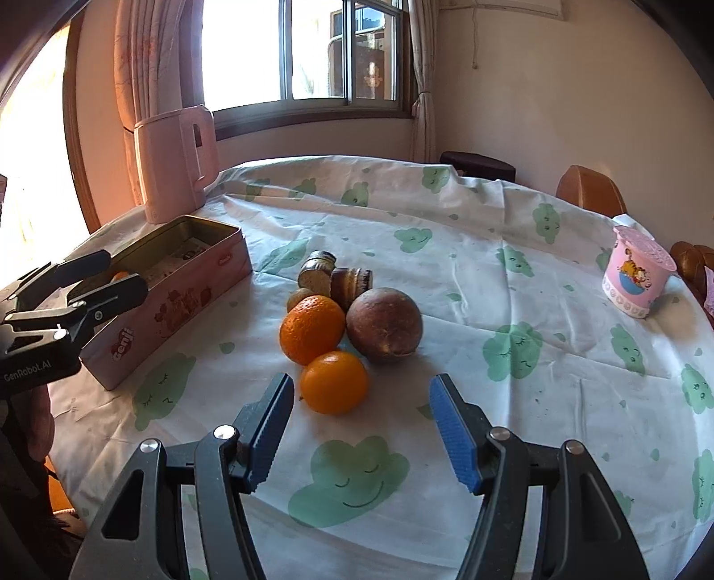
Locate the table and estimate the distance from the camera (m).
(468, 290), 0.239 m
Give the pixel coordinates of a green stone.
I can't spot any green stone.
If I drew a straight line from point (236, 312) to point (161, 352), how long would it be?
around 0.077 m
Which is at less depth: point (259, 445) or point (185, 377)?
point (259, 445)
